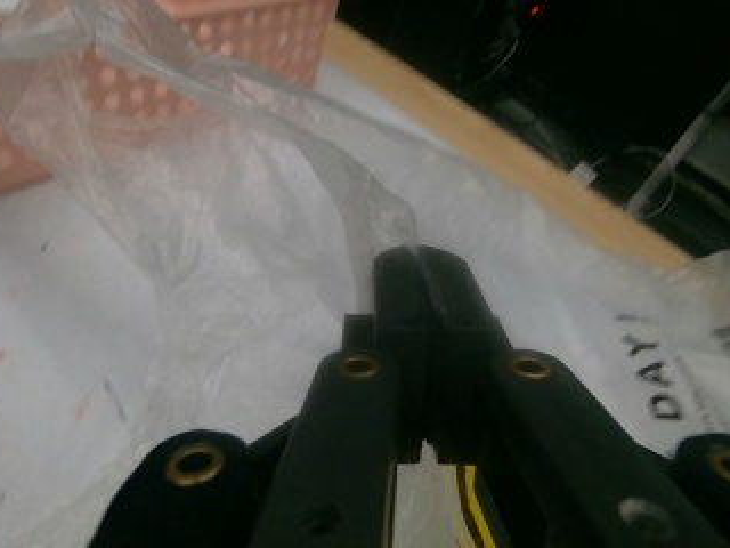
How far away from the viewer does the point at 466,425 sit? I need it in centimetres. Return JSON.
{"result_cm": 7.9}
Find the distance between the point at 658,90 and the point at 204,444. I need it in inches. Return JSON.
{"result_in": 67.1}
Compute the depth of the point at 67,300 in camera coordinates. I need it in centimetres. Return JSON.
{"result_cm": 23.4}
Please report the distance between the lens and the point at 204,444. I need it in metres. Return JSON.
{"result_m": 0.060}
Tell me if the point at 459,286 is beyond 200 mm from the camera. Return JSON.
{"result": false}
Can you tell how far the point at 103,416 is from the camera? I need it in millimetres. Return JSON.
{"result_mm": 202}
